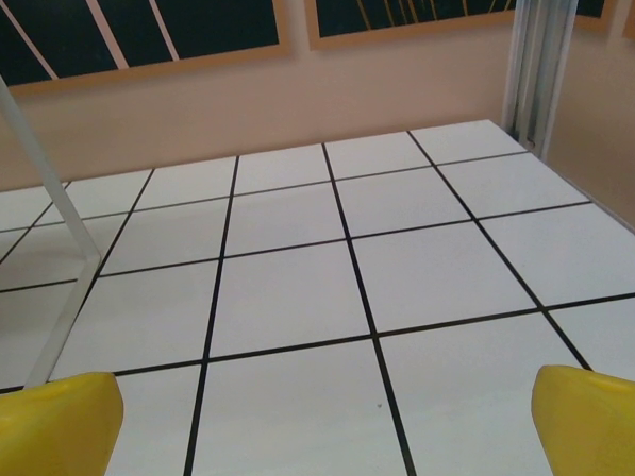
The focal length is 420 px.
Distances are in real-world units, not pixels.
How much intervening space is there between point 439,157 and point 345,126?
0.408 ft

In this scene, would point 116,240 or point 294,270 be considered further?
point 116,240

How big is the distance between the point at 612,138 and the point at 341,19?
0.278 meters

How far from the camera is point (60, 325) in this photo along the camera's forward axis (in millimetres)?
284

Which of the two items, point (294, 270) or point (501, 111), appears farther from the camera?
point (501, 111)

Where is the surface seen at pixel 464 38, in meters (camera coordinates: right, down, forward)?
(0.158, -0.215, 0.449)

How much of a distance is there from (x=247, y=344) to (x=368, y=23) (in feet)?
1.156

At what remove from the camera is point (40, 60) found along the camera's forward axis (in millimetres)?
421

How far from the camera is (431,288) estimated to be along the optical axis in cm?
27.3

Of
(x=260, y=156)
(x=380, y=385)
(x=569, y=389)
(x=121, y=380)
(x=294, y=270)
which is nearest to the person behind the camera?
(x=569, y=389)

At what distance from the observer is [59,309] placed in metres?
0.299

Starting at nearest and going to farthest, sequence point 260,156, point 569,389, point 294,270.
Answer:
1. point 569,389
2. point 294,270
3. point 260,156

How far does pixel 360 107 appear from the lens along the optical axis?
48.1cm

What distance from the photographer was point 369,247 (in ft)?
1.037

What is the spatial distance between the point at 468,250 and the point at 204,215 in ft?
0.752

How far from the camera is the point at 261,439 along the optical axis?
20.1cm

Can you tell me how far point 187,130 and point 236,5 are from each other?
143 mm

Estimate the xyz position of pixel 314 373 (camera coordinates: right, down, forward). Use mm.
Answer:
(-2, 74, 229)

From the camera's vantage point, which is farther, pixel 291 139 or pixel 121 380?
pixel 291 139

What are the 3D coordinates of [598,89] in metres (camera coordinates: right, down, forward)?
(0.256, -0.135, 0.380)

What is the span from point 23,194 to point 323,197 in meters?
0.351

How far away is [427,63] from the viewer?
46.0 centimetres

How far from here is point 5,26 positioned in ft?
1.318
